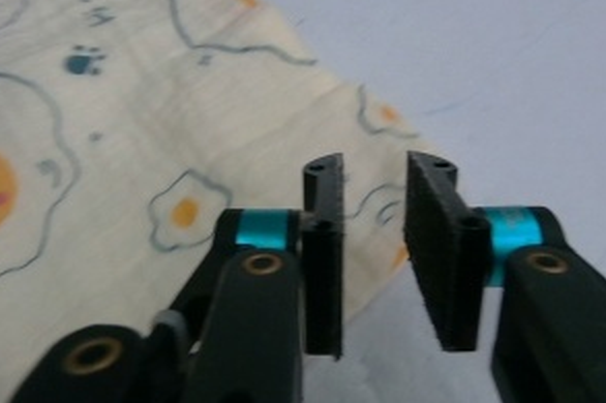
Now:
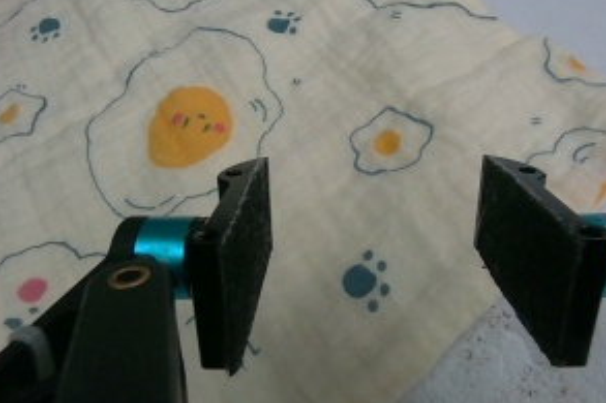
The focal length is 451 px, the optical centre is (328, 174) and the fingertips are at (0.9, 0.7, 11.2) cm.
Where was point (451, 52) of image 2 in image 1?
[262, 105]
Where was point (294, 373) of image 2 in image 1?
out of view
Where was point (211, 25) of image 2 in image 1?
out of view
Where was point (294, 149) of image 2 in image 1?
[88, 222]
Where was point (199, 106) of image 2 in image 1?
out of view
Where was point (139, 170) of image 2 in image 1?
out of view
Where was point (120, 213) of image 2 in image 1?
out of view
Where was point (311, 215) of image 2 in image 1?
[100, 301]
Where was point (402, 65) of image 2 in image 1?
[205, 121]
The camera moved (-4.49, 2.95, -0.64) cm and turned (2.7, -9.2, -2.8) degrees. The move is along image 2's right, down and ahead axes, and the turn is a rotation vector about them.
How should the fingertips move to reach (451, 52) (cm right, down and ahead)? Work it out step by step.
Same point in image 1: (262, 105)
Lens distortion: small
Corrected for the turn = (262, 105) rotated by (-2.7, 9.2, 2.8) degrees = (338, 126)
Shift in x = 338 - 451 = -113 px
Pixels from centre = 338 - 328 = 10 px
Depth = (focal length × move right - pixels from centre × move ahead) / shift = (451 × (-4.49) - 10 × (-0.64)) / (-113) = (-2024.99 - (-6.4)) / (-113) = -2018.59 / (-113) = 17.9 cm
Right of the camera = (x - centre x) × depth / focal length = (451 - 328) × 17.9 / 451 = 4.9 cm
Down from the camera = (y - centre y) × depth / focal length = (52 - 174) × 17.9 / 451 = -4.8 cm
From the fingertips = (right, down, depth) - fingertips = (4.9, -4.8, 17.9) - (0.9, 0.7, 11.2) = (4.0, -5.5, 6.7) cm
Is that point where the fingertips would close? no
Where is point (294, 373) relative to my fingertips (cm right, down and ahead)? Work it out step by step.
Same point in image 1: out of view, so can't triangulate
Depth ≈ 12.4 cm
Right of the camera = (x - centre x) × depth / focal length = (294 - 328) × 12.4 / 451 = -0.9 cm
Down from the camera = (y - centre y) × depth / focal length = (373 - 174) × 12.4 / 451 = 5.5 cm
From the fingertips = (right, down, depth) - fingertips = (-0.9, 5.5, 12.4) - (0.9, 0.7, 11.2) = (-1.8, 4.8, 1.2) cm
Is that point where the fingertips would close? no
